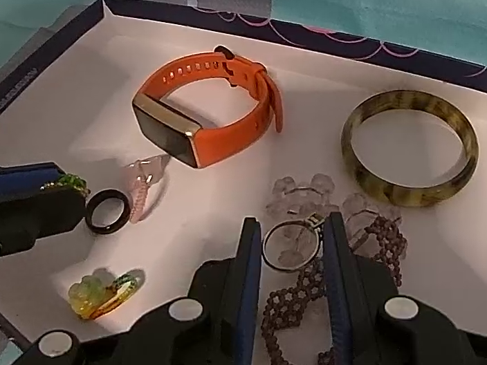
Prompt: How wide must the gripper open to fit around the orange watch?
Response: Something like 6.5 cm.

